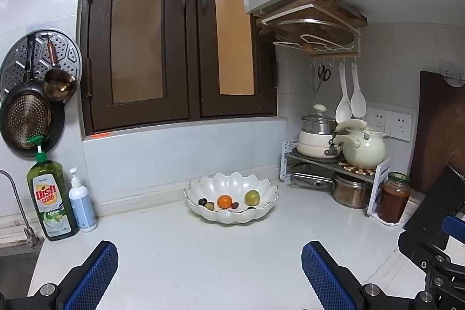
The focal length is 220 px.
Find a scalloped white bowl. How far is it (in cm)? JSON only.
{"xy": [235, 185], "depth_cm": 78.3}
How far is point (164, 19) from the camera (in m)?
0.620
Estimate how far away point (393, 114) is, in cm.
55.7
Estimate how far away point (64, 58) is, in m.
0.476
